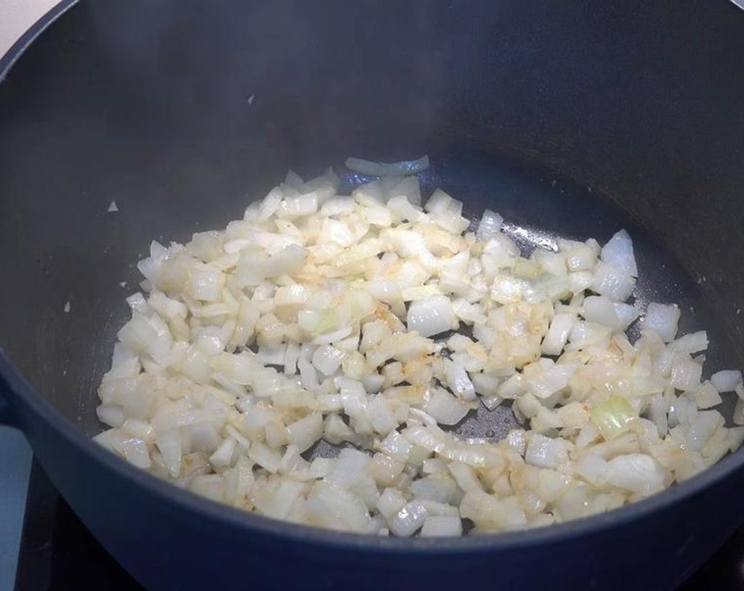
Give me the width of the diced onion piece at <612, 416>, please. Answer: 11 mm
I want to know how far the diced onion piece at <612, 416> is from the chopped onion at <388, 167>. Answer: 137 mm or so.
What is the length of the chopped onion at <388, 167> at its widest or tallest, whichever is longer? Answer: Probably 31 mm.
Which is the far one, the diced onion piece at <612, 416> or the chopped onion at <388, 167>? Answer: the chopped onion
